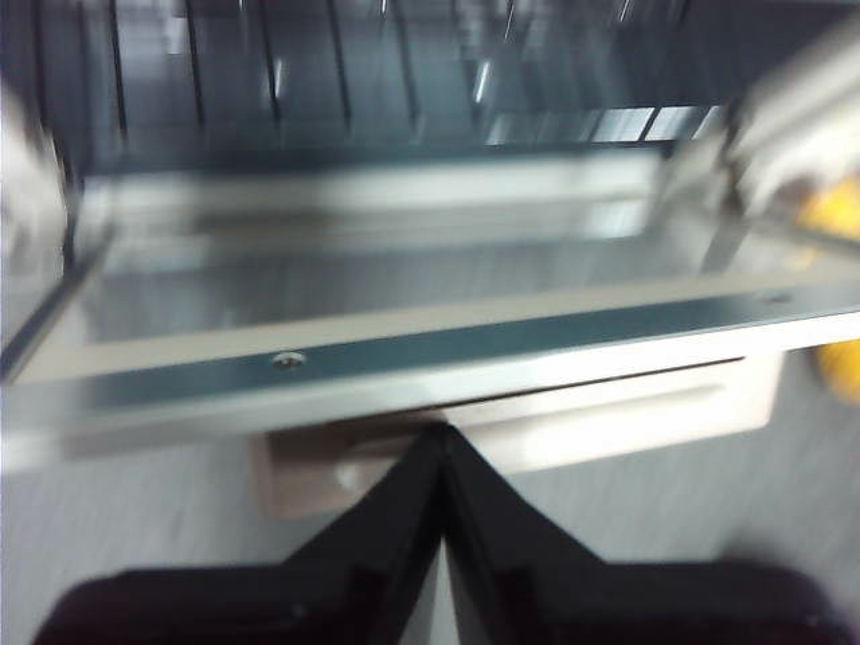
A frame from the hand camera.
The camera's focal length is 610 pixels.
The fingertips would draw even with the handle at pixel (578, 423) after a forward move of 4.5 centimeters.
In this image, the handle at pixel (578, 423) sits on the gripper's right.
